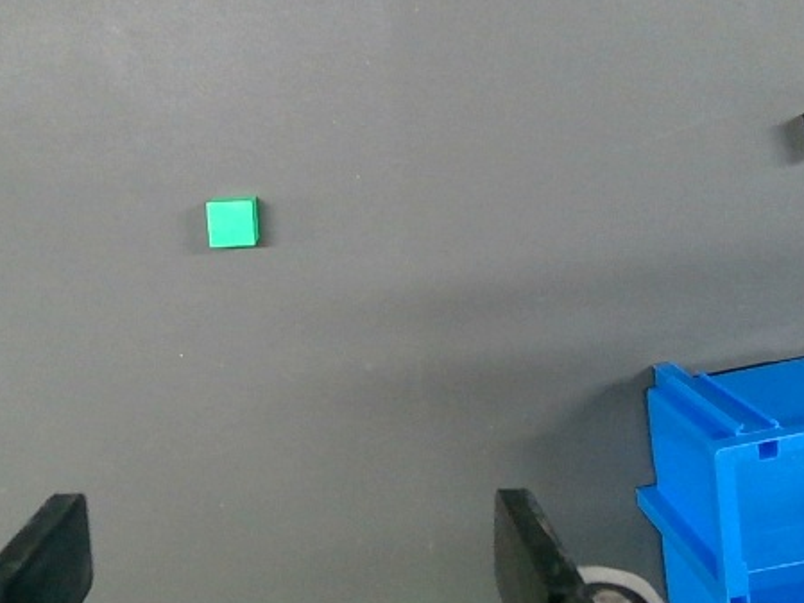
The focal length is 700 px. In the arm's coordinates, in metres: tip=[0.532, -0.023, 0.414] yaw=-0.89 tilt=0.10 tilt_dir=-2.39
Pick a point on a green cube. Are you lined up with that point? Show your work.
Green cube: at (231, 215)
Spot straight below the gripper: (322, 258)
Error right in the picture ~ -0.071 m
Error up in the picture ~ 0.039 m
Picture right, in the arm's axes = (cos(yaw), sin(yaw)) = (cos(-0.89), sin(-0.89)) = (0.629, -0.777)
Picture up, in the arm's axes = (-sin(yaw), cos(yaw)) = (0.777, 0.629)
Move = error right * picture right + error up * picture up = -0.071 * (0.629, -0.777) + 0.039 * (0.777, 0.629) = (-0.014, 0.080) m
Goal = tip + move = (0.532, -0.023) + (-0.014, 0.080) = (0.518, 0.057) m
Distance to move = sqrt((-0.014)**2 + 0.080**2) = 0.081 m
Lined up (within 0.02 m)? 0.081 >= 0.02, so no
